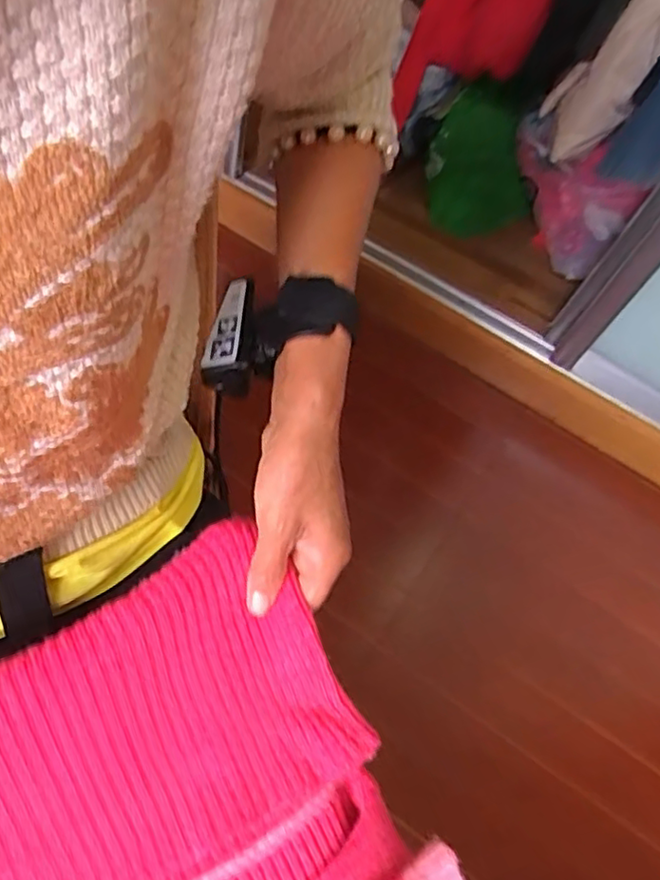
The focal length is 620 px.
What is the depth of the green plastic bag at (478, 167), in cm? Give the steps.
Endpoints: (466, 85), (484, 235)
Actual size ~ 29.8 cm
Apparent size = sqrt((484 - 466)**2 + (235 - 85)**2) = 151 px
Distance from the camera = focal length * actual size / apparent size = 620 * 29.8 / 151 = 122.4 cm
